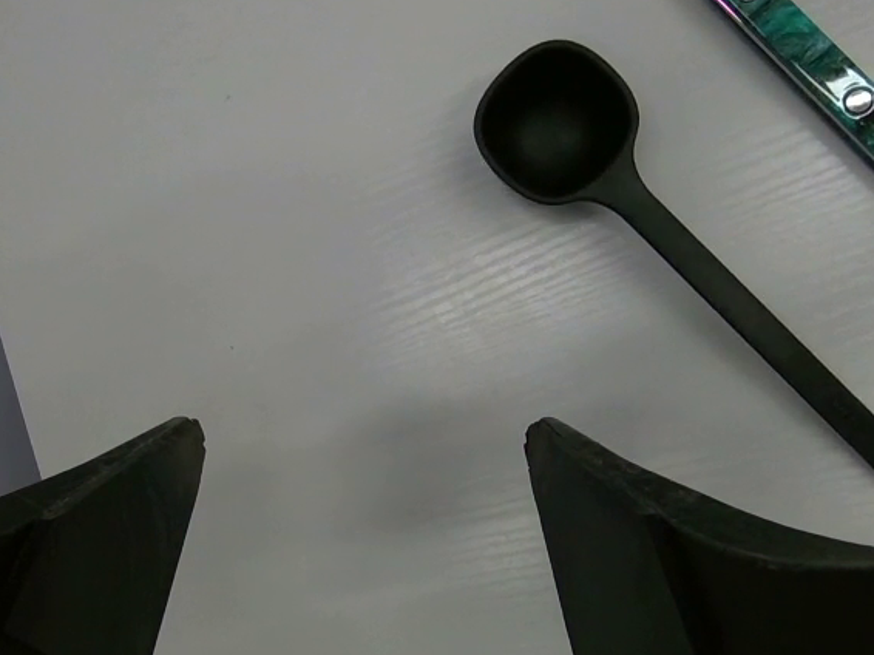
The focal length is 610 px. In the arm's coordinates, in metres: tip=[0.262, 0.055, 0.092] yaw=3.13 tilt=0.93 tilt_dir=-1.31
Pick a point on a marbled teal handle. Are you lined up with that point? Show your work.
Marbled teal handle: at (799, 47)
Going straight down, the gripper lands at: (444, 396)
Error right in the picture ≈ 0.113 m
Error up in the picture ≈ 0.106 m
Picture right, in the arm's axes = (cos(yaw), sin(yaw)) = (cos(3.13), sin(3.13)) = (-1.000, 0.012)
Picture up, in the arm's axes = (-sin(yaw), cos(yaw)) = (-0.012, -1.000)
Move = error right × picture right + error up × picture up = 0.113 × (-1.000, 0.012) + 0.106 × (-0.012, -1.000) = (-0.114, -0.105) m
Target = tip + move = (0.262, 0.055) + (-0.114, -0.105) = (0.148, -0.050) m
Distance to move = √((-0.114)² + (-0.105)²) = 0.155 m
Lined up (within 0.02 m)? 0.155 ≥ 0.02, so no
